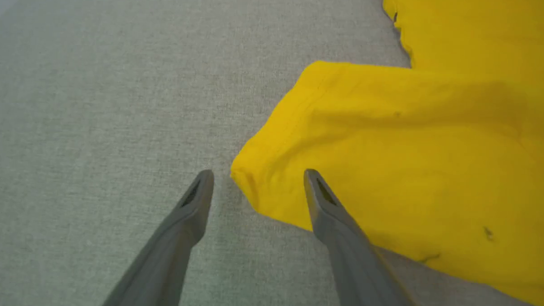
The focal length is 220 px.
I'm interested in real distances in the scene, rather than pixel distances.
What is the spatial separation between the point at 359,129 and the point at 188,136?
0.326ft

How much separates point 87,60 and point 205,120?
118 millimetres

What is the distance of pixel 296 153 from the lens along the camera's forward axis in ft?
0.41

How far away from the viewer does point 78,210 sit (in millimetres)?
120

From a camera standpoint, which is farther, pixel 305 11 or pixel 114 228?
pixel 305 11

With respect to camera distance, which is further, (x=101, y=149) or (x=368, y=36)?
(x=368, y=36)

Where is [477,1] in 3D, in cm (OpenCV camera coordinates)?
(16.3, -12.0, 16.6)

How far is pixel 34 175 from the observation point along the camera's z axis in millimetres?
128

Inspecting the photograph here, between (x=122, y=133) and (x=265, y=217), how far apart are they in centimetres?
10.2

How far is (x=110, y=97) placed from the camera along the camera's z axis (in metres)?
0.15

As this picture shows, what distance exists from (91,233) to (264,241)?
0.300 feet

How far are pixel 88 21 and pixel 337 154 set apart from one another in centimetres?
24.9

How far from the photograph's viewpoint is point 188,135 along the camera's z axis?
0.437ft

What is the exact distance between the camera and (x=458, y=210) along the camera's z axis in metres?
0.11

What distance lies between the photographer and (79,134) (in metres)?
0.14

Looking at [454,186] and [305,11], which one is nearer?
[454,186]

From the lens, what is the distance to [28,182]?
12.6cm

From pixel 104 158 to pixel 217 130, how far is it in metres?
0.07

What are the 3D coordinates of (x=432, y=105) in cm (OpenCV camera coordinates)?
(8.7, -2.6, 12.2)

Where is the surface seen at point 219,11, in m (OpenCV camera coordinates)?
(-0.045, -0.123, 0.187)

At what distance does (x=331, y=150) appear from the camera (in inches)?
4.93
